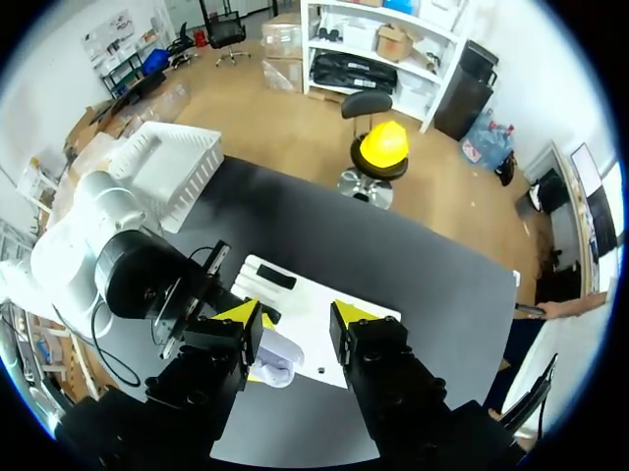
**Which one is deeper in the image, the surface at (291,265) or the surface at (468,182)?**
The surface at (468,182)

**What's the depth to the surface at (218,137) (m)?**
0.390 m

**The surface at (414,187): more than 0.5 m from the lens or not? Write 1 for yes and 0 for no.**
1

**Say which is nearer to the lens: the surface at (449,181) or the surface at (186,295).**
The surface at (186,295)

**Find the depth of the surface at (383,259). Answer in m.**
0.365 m

